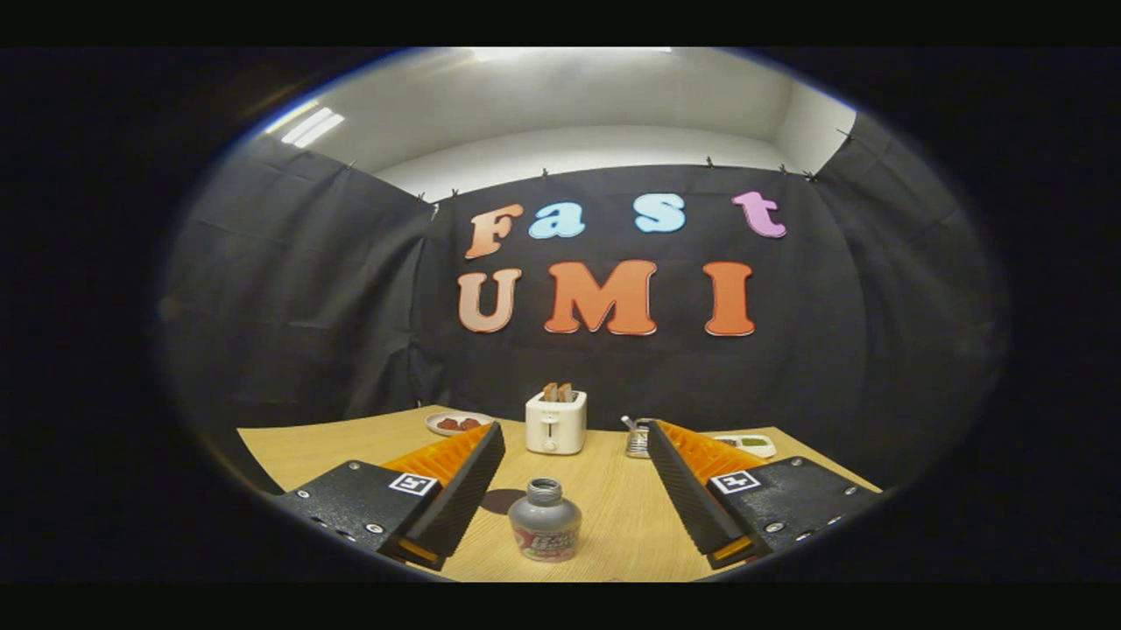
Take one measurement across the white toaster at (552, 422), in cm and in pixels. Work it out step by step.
Physical span ≈ 14.7 cm
Opposite edges: (525, 422), (586, 422)
Apparent span = 586 - 525 = 61 px
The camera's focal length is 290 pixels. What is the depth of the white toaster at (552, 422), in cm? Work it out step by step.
Depth = focal length * physical span / apparent span = 290 * 14.7 / 61 = 69.9 cm
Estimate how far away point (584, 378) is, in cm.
95.8
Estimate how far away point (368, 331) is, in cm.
97.1
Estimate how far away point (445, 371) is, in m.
1.168
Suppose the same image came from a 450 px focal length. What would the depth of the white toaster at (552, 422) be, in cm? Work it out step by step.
Depth = focal length * physical span / apparent span = 450 * 14.7 / 61 = 108.4 cm
